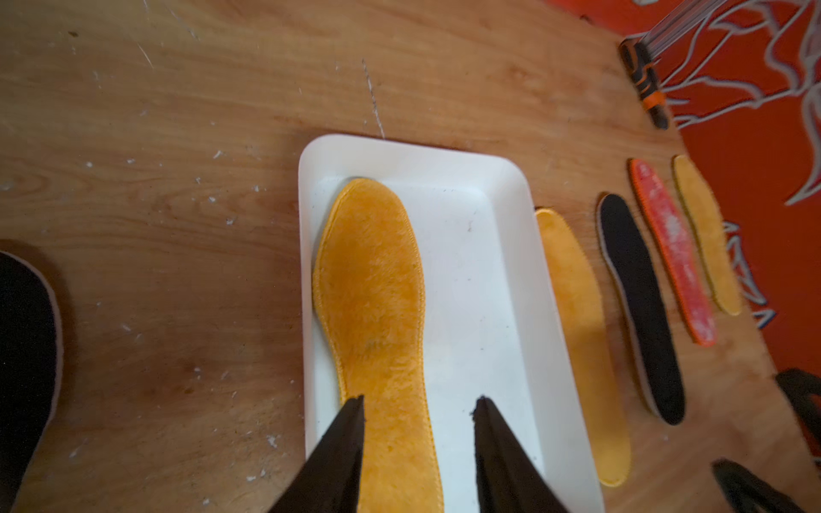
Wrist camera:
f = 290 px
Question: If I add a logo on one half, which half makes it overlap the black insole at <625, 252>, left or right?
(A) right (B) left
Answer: (A)

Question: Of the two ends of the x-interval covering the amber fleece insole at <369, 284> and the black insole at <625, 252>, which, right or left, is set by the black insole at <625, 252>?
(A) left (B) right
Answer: (B)

